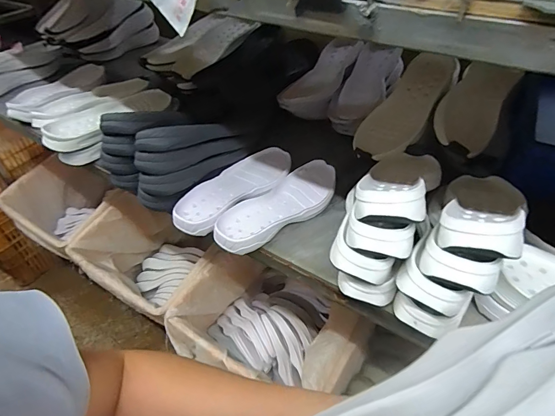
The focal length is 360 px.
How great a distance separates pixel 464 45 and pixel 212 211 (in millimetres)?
463

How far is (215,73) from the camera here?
92.4 centimetres

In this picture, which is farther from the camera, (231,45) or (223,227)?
(231,45)

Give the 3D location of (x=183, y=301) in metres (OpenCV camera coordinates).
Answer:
(-0.267, 0.267, 1.022)

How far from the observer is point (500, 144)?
24.17 inches

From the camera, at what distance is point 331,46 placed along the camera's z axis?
0.891 meters

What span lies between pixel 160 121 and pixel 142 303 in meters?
0.616

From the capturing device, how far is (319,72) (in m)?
0.853

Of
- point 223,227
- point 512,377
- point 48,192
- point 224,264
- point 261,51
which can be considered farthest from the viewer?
point 48,192

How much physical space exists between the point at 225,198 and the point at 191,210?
65 millimetres

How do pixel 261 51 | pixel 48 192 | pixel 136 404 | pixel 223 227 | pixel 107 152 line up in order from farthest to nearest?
pixel 48 192 > pixel 261 51 > pixel 107 152 > pixel 223 227 > pixel 136 404

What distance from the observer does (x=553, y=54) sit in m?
0.234

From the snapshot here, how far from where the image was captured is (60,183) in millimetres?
1569

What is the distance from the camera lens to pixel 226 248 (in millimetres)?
573

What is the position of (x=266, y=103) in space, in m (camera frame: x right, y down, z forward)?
(-0.026, -0.245, 0.842)

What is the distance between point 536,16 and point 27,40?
61.50 inches

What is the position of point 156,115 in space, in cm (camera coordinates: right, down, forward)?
(-21.8, -16.7, 64.7)

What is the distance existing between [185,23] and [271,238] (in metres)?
0.342

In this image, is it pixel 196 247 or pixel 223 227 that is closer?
pixel 223 227

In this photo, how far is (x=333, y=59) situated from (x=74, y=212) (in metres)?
1.366

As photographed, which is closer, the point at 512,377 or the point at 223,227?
the point at 512,377

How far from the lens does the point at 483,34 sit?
0.250 meters

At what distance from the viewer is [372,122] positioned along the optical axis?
2.243 ft
